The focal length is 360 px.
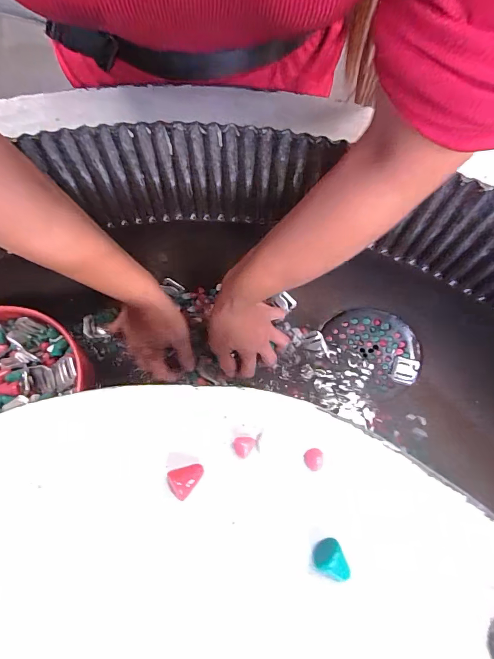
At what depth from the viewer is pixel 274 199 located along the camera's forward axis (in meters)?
0.35

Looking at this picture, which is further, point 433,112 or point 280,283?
point 280,283

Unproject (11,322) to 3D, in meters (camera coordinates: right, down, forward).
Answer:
(-0.259, -0.008, 0.399)

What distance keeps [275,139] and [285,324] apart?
9.77 inches

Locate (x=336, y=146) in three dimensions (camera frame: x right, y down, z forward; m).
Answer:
(0.071, -0.145, 0.288)

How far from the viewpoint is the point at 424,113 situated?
16.1cm

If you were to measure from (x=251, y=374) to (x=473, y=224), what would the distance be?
0.916ft

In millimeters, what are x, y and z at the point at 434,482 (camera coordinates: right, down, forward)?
(90, 73, 174)

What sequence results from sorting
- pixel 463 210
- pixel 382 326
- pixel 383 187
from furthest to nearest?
1. pixel 382 326
2. pixel 463 210
3. pixel 383 187

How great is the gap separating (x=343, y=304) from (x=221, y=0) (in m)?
0.35

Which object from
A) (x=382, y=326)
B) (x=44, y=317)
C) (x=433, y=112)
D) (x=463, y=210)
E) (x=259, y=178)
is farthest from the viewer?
(x=382, y=326)

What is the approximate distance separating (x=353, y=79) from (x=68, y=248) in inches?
13.93

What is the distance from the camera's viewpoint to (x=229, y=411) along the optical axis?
7.25 inches

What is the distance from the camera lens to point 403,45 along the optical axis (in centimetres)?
15.0

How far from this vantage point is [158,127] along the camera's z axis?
290 millimetres

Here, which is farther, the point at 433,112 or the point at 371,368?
the point at 371,368

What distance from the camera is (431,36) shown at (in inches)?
5.51

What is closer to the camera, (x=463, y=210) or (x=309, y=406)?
(x=309, y=406)

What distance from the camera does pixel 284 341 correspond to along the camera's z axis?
1.584 feet

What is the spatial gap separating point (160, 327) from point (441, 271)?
0.954ft

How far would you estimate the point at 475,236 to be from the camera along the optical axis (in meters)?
0.31

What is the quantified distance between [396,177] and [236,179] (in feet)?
0.58

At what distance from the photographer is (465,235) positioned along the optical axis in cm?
31.1
